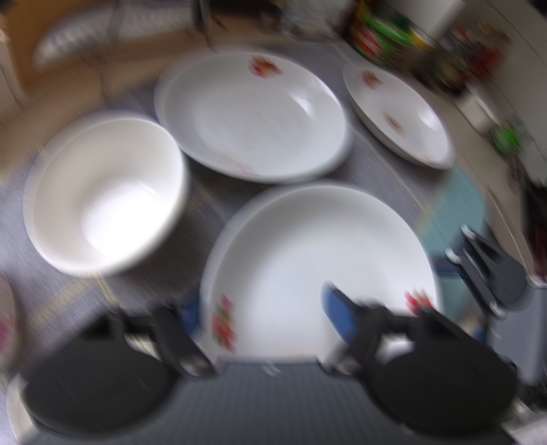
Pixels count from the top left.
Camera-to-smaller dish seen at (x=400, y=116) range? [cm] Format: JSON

{"answer_cm": 31.8}

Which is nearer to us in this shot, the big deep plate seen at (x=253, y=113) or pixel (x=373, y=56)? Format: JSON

{"answer": "big deep plate seen at (x=253, y=113)"}

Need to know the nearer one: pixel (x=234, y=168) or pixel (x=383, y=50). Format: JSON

{"answer": "pixel (x=234, y=168)"}

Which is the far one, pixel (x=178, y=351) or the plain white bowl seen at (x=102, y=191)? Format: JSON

{"answer": "plain white bowl seen at (x=102, y=191)"}

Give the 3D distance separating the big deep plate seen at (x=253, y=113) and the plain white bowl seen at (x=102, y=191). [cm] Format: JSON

{"answer_cm": 16.0}

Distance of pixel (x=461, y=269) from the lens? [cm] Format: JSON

{"answer_cm": 16.6}

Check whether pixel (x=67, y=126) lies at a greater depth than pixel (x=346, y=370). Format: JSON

{"answer": true}

